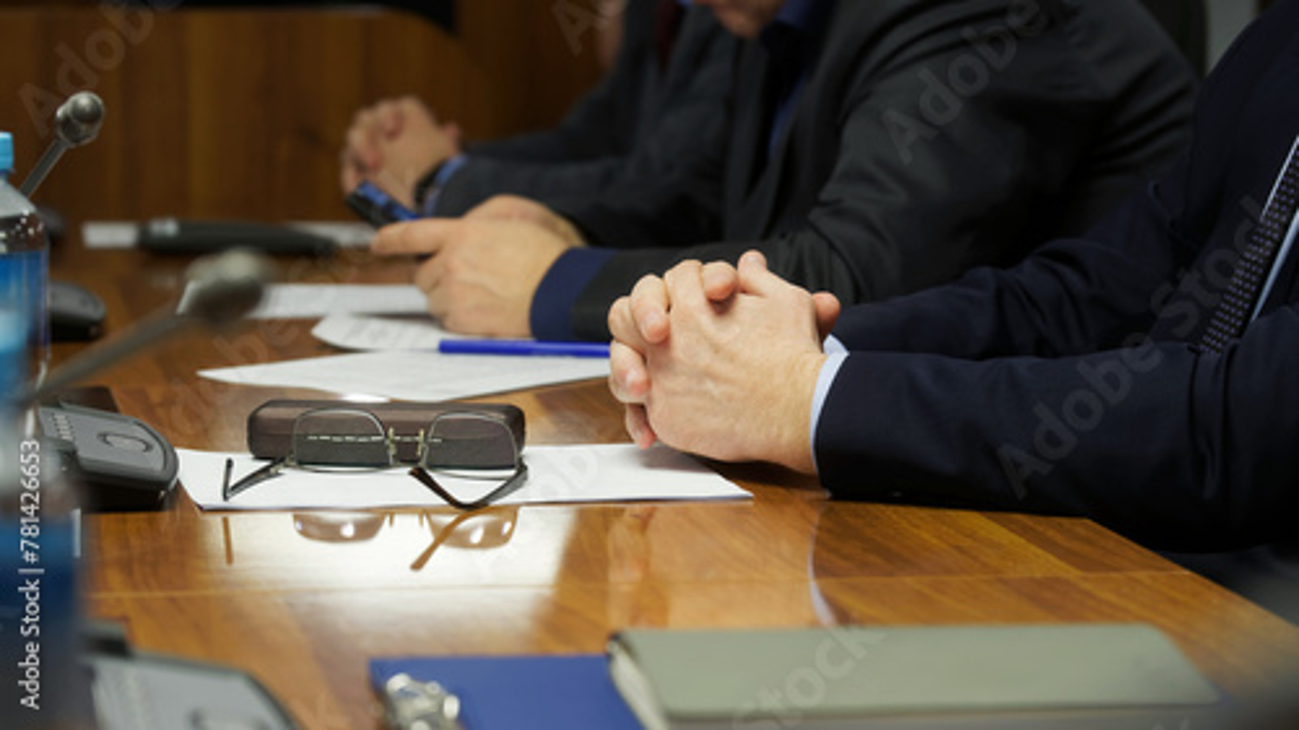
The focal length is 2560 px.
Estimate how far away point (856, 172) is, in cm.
173.4
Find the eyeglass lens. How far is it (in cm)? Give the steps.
Location: (341, 440)
Opposite edges: (294, 435), (388, 445)
Size in the image = sqrt((388 - 294)^2 + (445 - 435)^2) = 95 px
Physical size ≈ 4.8 cm
Distance from the camera = focal length * physical size / size in the image = 2560 * 4.8 / 95 = 129.3 cm
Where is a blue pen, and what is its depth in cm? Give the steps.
Location: (523, 349)
Opposite edges: (437, 346), (606, 352)
Size in the image = sqrt((606 - 437)^2 + (352 - 346)^2) = 169 px
Physical size ≈ 11.3 cm
Distance from the camera = focal length * physical size / size in the image = 2560 * 11.3 / 169 = 171.2 cm
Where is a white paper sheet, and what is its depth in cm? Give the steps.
Location: (406, 492)
Opposite edges: (188, 487), (744, 492)
Size in the image = sqrt((744 - 188)^2 + (492 - 487)^2) = 556 px
Physical size ≈ 28.2 cm
Distance from the camera = focal length * physical size / size in the image = 2560 * 28.2 / 556 = 129.8 cm
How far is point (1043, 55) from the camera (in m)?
1.758
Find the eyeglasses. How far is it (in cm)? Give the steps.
Location: (385, 448)
Opposite edges: (227, 474), (520, 458)
Size in the image = sqrt((520 - 227)^2 + (474 - 458)^2) = 293 px
Physical size ≈ 15.0 cm
Distance from the camera = focal length * physical size / size in the image = 2560 * 15.0 / 293 = 131.1 cm
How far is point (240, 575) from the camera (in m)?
1.128
